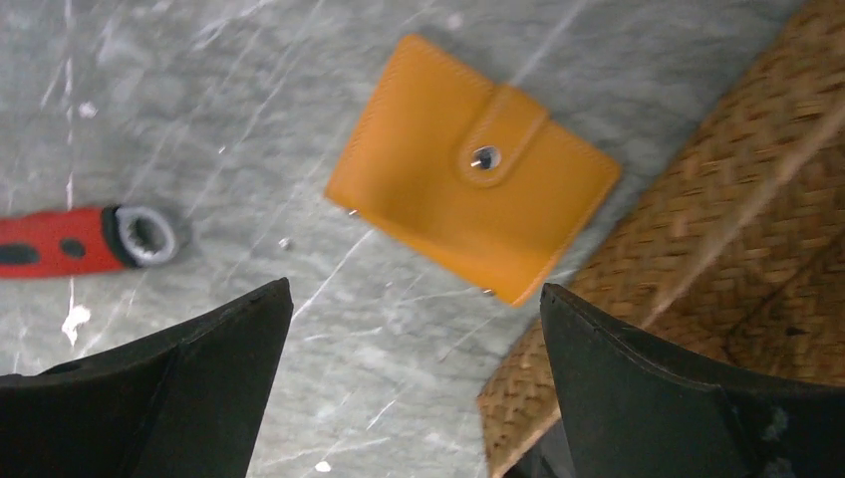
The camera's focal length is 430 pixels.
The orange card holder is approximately 10 cm in width.
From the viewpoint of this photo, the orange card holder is 18 cm away.
